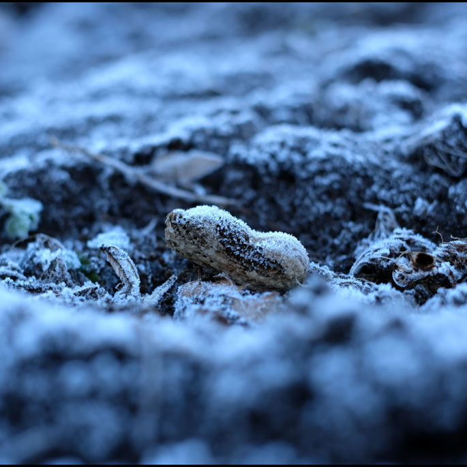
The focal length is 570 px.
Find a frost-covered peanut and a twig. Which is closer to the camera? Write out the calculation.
Frost-covered peanut: pixel (236, 248), depth ≈ 12.9 cm
Twig: pixel (145, 178), depth ≈ 17.5 cm
Comparison: 12.9 < 17.5
Answer: frost-covered peanut
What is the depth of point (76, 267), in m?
0.147
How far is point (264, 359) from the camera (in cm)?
9.3
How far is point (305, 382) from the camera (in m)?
0.090
